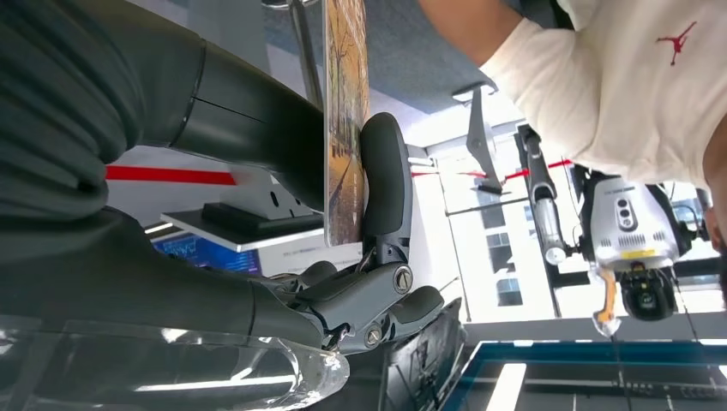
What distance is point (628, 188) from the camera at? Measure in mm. The depth is 1447 mm.
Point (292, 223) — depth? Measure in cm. Estimated at 110.1 cm.
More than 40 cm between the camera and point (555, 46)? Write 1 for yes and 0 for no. 1
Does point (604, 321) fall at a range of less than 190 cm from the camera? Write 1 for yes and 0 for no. 1
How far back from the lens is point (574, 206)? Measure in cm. Close to 168.9 cm.
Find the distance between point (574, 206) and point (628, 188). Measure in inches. Looks like 10.4 in.
